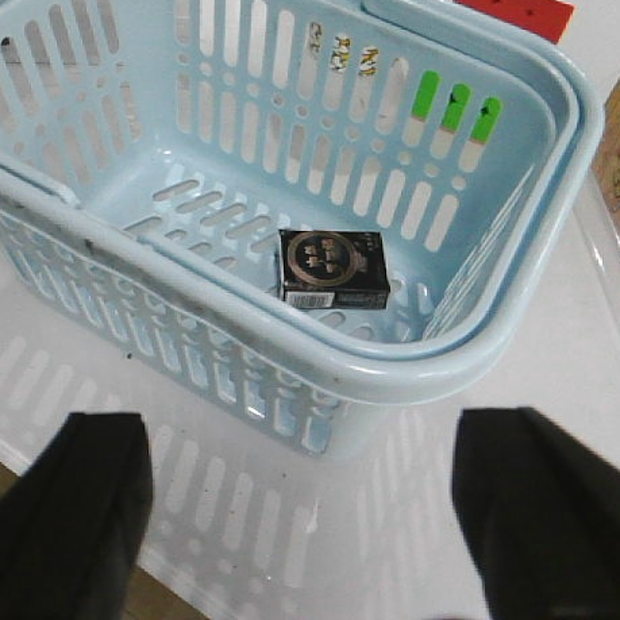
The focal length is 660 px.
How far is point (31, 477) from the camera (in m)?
0.093
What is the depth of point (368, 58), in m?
0.392
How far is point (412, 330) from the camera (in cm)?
45.0
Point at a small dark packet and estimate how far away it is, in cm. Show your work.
Position in the image: (332, 269)
Endpoints: (280, 269), (385, 269)
Size in pixels = 385 - 280 = 105 px
True size ≈ 7.1 cm
Depth = focal length * true size / size in pixels = 660 * 7.1 / 105 = 44.6 cm
